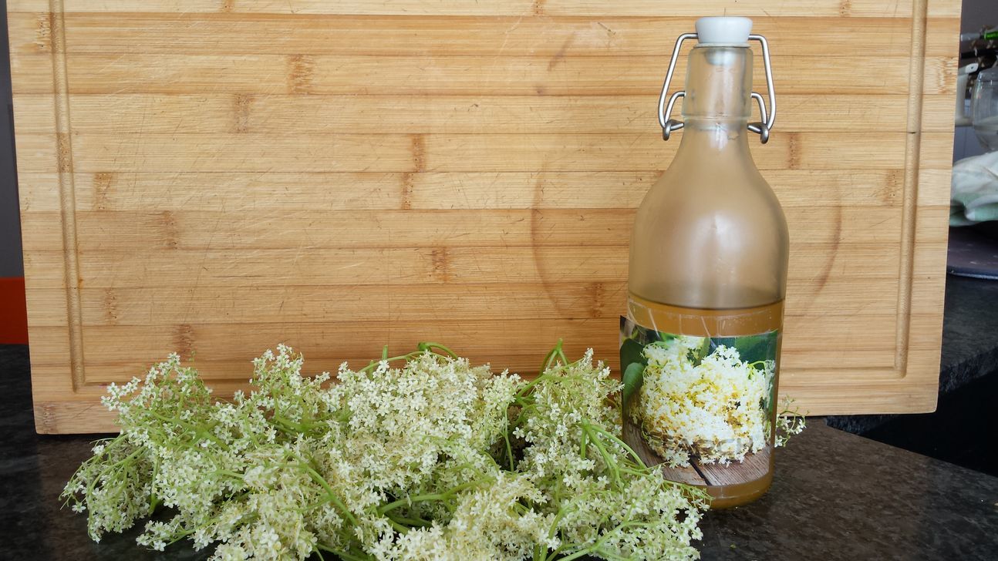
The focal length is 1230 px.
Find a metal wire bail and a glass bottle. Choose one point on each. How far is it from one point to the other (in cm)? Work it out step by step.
Metal wire bail: pixel (756, 95), depth ≈ 66.6 cm
Glass bottle: pixel (709, 284), depth ≈ 65.8 cm
Offset across the image ≈ 10.5 cm
Depth offset = 66.6 - 65.8 = 0.8 cm
Straight-line distance = √(offset across the image² + depth offset²) = √(10.5² + 0.8²) = 10.5 cm
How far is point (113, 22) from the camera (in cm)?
73.0
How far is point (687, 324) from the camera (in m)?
0.65
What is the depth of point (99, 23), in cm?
73.0
